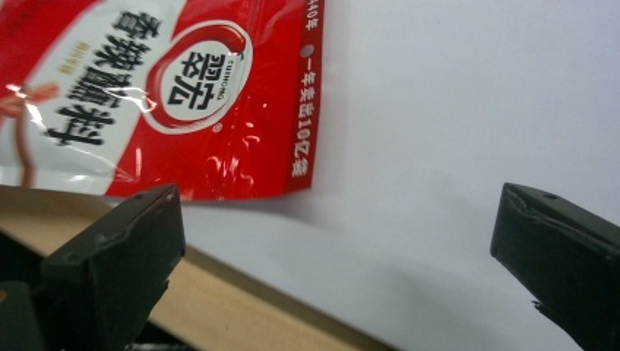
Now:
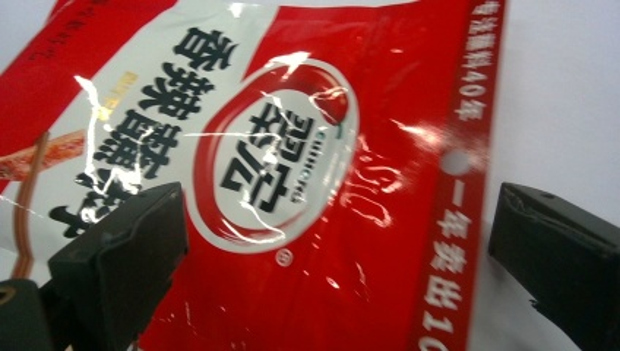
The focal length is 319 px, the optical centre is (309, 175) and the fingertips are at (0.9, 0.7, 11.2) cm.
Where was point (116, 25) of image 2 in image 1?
[62, 14]
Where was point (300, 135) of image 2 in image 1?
[217, 65]
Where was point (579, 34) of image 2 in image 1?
out of view
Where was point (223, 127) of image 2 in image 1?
[162, 70]
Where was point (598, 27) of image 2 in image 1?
out of view
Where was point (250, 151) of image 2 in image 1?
[185, 80]
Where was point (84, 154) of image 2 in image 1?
[59, 96]
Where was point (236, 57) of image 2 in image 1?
[162, 29]
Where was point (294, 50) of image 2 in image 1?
[204, 18]
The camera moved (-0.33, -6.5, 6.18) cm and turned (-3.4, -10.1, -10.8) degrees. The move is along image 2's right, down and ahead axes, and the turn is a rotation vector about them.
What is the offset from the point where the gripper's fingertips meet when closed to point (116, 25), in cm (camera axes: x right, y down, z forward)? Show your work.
Match in image 1: (62, 14)
Lens distortion: small
With the camera's turn undone = (62, 14) rotated by (3.4, 10.1, 10.8) degrees = (167, -28)
Disparity in y = -28 - 25 = -53 px
Pixels from centre = -28 - 175 = -203 px
Depth = (focal length * move down - pixels from centre * move ahead) / disparity = (319 * (-6.5) - (-203) * 6.18) / (-53) = (-2073.5 - (-1254.54)) / (-53) = -818.96 / (-53) = 15.5 cm
Right of the camera ~ -9.5 cm
Down from the camera ~ -7.4 cm
From the fingertips = (right, down, depth) - fingertips = (-9.5, -7.4, 15.5) - (0.9, 0.7, 11.2) = (-10.4, -8.1, 4.3) cm
Between the fingers? no
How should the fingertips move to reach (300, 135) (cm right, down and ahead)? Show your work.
Match in image 1: (217, 65)
Lens distortion: small
With the camera's turn undone = (217, 65) rotated by (3.4, 10.1, 10.8) degrees = (297, 37)
Disparity in y = 37 - 135 = -98 px
Pixels from centre = 37 - 175 = -138 px
Depth = (focal length * move down - pixels from centre * move ahead) / disparity = (319 * (-6.5) - (-138) * 6.18) / (-98) = (-2073.5 - (-852.84)) / (-98) = -1220.66 / (-98) = 12.5 cm
Right of the camera = (x - centre x) * depth / focal length = (300 - 309) * 12.5 / 319 = -0.4 cm
Down from the camera = (y - centre y) * depth / focal length = (135 - 175) * 12.5 / 319 = -1.6 cm
From the fingertips = (right, down, depth) - fingertips = (-0.4, -1.6, 12.5) - (0.9, 0.7, 11.2) = (-1.3, -2.3, 1.3) cm
Between the fingers? no
